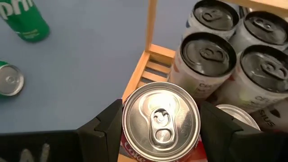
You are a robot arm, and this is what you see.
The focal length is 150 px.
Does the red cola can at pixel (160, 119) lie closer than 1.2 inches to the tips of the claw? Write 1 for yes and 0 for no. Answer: 1
